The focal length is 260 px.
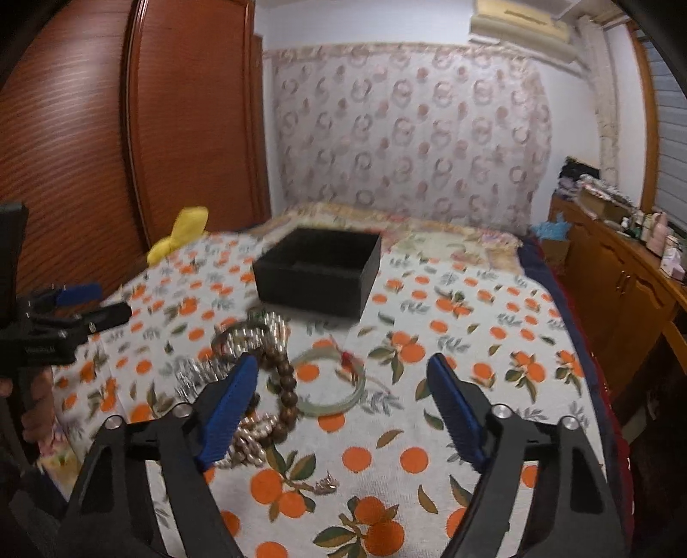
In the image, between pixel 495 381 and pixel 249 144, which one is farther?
pixel 249 144

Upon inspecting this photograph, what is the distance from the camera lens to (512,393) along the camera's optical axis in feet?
0.641

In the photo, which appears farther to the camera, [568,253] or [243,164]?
[568,253]

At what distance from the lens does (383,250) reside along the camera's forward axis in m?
1.123

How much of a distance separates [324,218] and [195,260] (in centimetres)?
103.1

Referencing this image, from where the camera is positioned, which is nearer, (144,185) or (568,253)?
(144,185)

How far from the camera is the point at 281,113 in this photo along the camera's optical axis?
194.0 cm

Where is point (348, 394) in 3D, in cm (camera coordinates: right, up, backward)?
(0.5, -8.9, -21.3)

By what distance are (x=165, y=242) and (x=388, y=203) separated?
1.865 meters

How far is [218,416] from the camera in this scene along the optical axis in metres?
0.072

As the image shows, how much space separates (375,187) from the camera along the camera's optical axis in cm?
208.7

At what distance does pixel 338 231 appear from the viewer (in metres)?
0.378

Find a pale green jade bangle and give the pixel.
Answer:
(329, 379)

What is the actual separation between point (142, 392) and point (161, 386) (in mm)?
24

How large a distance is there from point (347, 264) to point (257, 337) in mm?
188

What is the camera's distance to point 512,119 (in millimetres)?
1392

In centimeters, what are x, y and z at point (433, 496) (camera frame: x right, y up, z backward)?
(6.2, -14.2, -13.2)

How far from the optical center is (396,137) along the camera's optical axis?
1.817 metres
